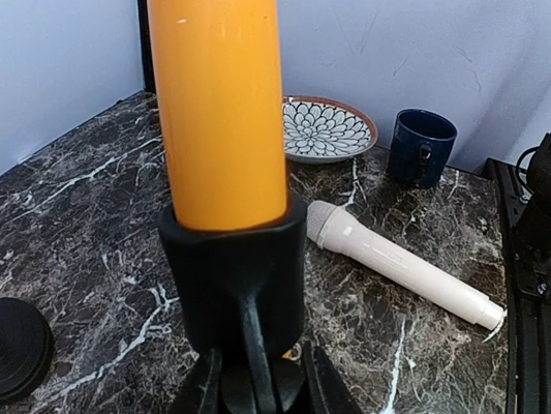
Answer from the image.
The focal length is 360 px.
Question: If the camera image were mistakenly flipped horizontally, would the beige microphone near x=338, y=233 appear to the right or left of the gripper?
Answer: Left

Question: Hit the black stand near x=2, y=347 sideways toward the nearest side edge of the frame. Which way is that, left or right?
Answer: Left

